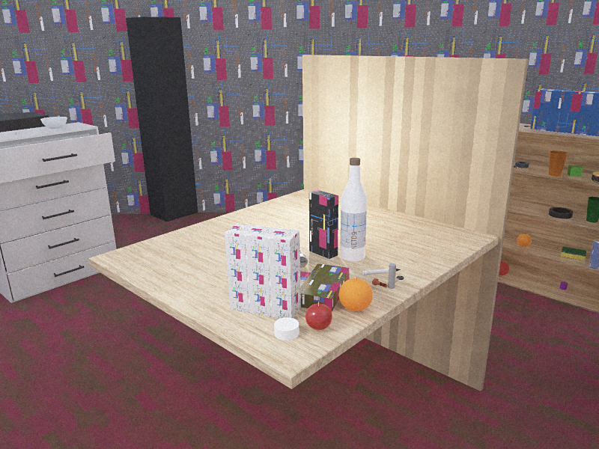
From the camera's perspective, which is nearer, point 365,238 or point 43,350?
point 365,238

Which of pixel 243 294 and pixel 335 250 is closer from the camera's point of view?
pixel 243 294

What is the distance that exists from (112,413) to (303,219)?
0.967 meters

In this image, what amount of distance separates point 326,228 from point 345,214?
0.239ft

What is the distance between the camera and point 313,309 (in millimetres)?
1134

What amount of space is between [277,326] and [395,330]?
107.9 centimetres

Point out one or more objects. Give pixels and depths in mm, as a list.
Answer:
- bottle (353, 216): 1451 mm
- box (323, 286): 1270 mm
- cylinder (391, 275): 1321 mm

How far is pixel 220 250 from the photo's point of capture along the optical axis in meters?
1.590

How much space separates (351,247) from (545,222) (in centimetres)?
161.3

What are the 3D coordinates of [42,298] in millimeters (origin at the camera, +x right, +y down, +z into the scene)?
(-1322, 379, 2597)

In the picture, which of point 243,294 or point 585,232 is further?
point 585,232

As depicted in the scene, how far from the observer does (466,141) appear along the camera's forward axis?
1.654 meters

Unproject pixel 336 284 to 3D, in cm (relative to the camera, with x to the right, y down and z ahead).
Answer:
(9.4, 15.2, 127.6)

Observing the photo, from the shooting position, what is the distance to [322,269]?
4.459 feet

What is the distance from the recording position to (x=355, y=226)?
1461 mm

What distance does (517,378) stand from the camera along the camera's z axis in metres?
1.943

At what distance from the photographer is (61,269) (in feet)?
8.825

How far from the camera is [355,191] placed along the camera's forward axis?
1.436 m
